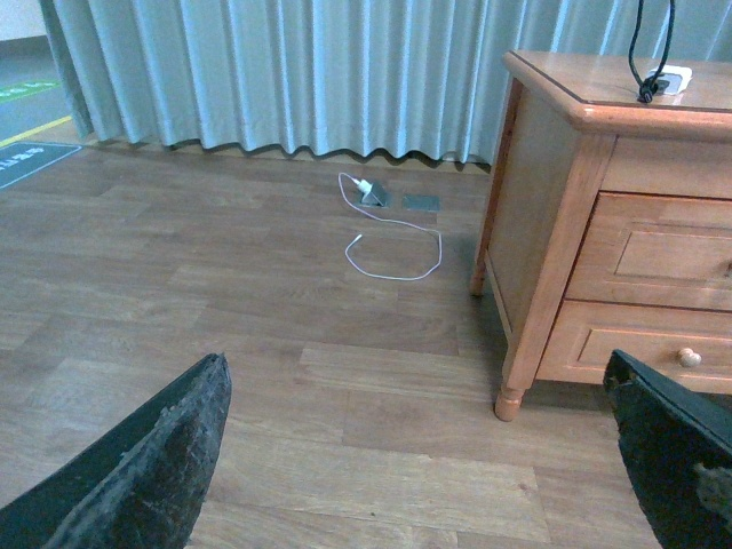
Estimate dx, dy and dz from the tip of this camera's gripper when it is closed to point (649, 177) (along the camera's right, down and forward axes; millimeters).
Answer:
(301, -134, 392)

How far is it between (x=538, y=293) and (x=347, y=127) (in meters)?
1.299

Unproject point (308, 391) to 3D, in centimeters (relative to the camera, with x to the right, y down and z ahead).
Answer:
(-10.0, 19.4, 79.7)

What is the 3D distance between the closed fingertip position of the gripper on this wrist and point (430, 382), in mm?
749

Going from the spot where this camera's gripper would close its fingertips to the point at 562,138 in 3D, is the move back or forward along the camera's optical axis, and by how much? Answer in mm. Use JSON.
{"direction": "forward", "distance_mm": 429}

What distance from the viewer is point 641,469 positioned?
0.281 ft

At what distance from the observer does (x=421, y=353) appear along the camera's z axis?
2.913 ft

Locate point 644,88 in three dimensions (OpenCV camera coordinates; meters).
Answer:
(0.294, -0.202, 0.476)

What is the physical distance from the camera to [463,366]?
86.1 centimetres

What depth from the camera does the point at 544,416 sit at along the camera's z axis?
76.4cm

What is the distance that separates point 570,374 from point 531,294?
0.159 metres

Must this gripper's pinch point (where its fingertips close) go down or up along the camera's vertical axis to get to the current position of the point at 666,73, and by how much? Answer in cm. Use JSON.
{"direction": "up", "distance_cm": 24.7}

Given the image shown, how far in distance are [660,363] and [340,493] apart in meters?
0.489

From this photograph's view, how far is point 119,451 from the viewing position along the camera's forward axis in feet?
0.222

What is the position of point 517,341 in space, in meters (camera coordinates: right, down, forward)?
(0.220, 0.088, 0.659)

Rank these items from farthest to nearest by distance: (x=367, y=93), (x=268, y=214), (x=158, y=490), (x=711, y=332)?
(x=367, y=93)
(x=268, y=214)
(x=711, y=332)
(x=158, y=490)

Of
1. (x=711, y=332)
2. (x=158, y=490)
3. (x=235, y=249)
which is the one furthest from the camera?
(x=235, y=249)

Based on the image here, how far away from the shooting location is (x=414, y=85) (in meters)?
1.604

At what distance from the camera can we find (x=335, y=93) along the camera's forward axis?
1644 mm

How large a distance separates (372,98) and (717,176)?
1.326m

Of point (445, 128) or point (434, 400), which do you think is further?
point (445, 128)

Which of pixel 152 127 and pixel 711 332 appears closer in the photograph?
pixel 711 332

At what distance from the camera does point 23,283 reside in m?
1.029

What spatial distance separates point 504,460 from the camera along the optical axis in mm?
692

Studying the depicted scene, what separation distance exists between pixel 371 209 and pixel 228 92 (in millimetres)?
747

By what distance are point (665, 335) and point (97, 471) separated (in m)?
0.709

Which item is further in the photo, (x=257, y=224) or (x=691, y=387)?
(x=257, y=224)
